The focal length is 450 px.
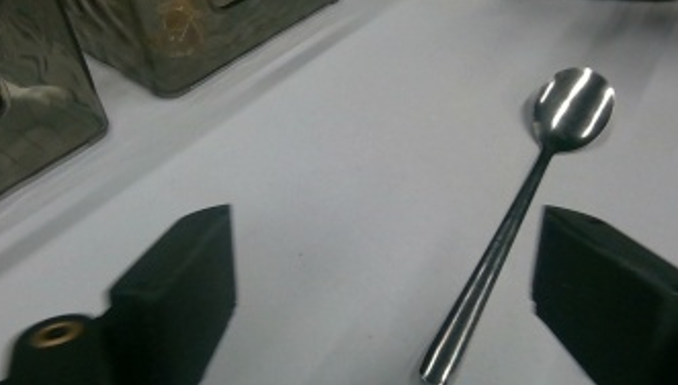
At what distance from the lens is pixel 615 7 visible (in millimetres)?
328

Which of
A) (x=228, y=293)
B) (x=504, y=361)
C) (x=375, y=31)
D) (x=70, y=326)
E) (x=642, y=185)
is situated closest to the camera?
(x=70, y=326)

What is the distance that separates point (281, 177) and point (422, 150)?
0.224ft

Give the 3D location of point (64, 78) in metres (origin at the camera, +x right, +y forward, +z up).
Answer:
(-0.106, 0.173, 0.044)

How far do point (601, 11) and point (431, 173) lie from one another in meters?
0.227

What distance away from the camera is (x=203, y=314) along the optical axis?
79 millimetres

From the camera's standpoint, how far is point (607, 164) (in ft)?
0.705

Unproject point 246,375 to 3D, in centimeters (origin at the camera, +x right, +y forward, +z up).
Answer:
(-2.9, 13.7, -5.7)

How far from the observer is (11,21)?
14.8 cm

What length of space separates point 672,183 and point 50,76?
0.902 ft

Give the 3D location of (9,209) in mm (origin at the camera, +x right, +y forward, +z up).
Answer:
(-127, 171, -7)

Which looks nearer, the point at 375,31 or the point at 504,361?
the point at 504,361

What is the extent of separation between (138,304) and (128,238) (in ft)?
0.378

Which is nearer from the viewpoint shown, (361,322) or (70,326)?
(70,326)

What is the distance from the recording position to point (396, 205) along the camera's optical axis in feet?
0.616

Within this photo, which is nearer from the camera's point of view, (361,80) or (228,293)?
(228,293)

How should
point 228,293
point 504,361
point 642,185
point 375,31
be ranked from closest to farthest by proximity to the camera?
1. point 228,293
2. point 504,361
3. point 642,185
4. point 375,31

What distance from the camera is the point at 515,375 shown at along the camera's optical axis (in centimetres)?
14.4

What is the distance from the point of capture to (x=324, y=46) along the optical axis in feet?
0.863

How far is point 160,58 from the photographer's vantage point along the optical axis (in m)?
0.204

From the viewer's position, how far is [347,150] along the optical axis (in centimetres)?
20.7

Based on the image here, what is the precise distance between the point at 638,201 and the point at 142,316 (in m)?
0.215

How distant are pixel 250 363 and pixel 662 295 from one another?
11.5cm
